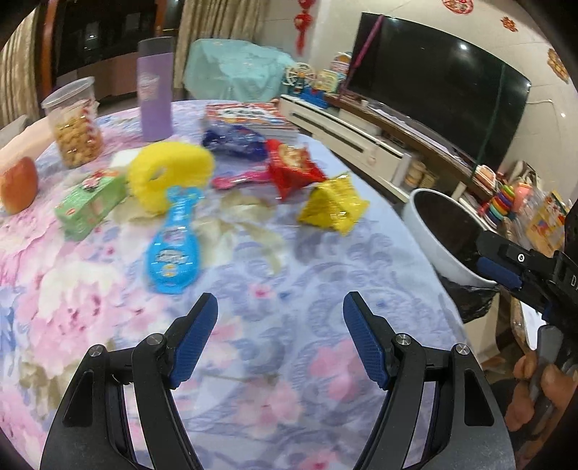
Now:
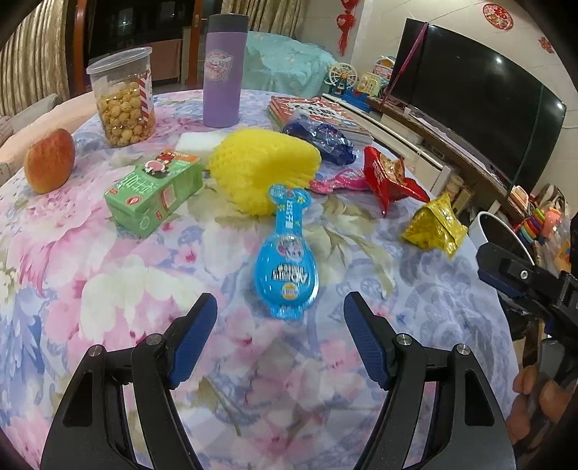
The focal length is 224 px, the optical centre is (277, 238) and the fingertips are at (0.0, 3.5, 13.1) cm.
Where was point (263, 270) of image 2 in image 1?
[152, 255]
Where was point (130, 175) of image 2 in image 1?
[73, 192]
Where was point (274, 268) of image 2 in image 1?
[157, 253]
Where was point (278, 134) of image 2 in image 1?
[176, 143]
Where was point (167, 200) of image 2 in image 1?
[97, 209]
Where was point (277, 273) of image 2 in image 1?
[159, 257]
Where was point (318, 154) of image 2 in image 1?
[209, 155]
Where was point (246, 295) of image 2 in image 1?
[144, 277]
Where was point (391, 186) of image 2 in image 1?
[290, 173]
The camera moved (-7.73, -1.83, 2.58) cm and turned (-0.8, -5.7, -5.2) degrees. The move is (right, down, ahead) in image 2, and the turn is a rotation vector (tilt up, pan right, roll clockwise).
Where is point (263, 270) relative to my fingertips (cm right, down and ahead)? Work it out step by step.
Same point in image 1: (152, 255)
Lens distortion: too large to triangulate
Depth ≈ 14.4 cm
Right of the camera = (x - centre x) * depth / focal length = (263 - 277) * 14.4 / 224 = -0.9 cm
Down from the camera = (y - centre y) * depth / focal length = (270 - 238) * 14.4 / 224 = 2.1 cm
Offset = (right, down, depth) - fingertips = (-0.9, 2.1, 14.4) - (0.0, 3.5, 13.1) = (-0.9, -1.4, 1.3) cm
If I closed now, would that point be between the fingertips? no
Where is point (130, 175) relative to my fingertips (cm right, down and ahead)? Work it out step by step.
Same point in image 1: (73, 192)
Lens distortion: too large to triangulate
Depth ≈ 16.2 cm
Right of the camera ≈ -13.1 cm
Down from the camera ≈ -5.6 cm
Offset = (right, down, depth) - fingertips = (-13.1, -5.6, 16.2) - (0.0, 3.5, 13.1) = (-13.1, -9.1, 3.1) cm
If I closed now, would that point be between the fingertips? no
